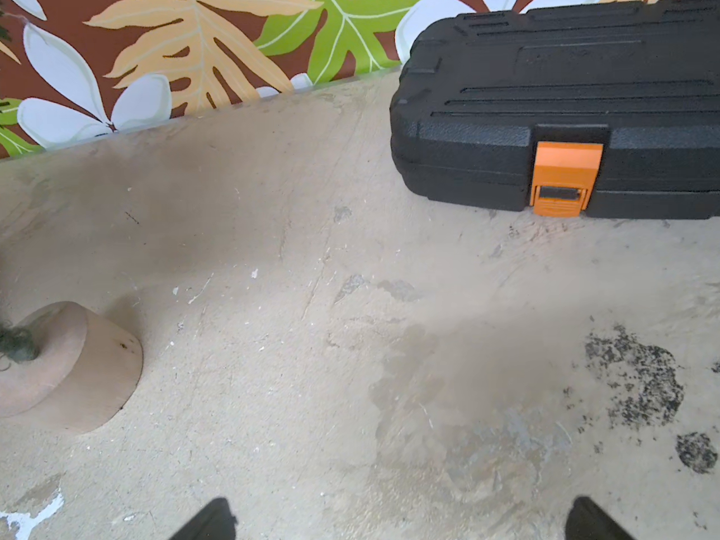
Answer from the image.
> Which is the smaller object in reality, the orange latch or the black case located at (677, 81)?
the orange latch
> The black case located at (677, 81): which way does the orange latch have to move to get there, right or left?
right
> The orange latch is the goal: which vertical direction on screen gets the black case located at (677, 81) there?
down
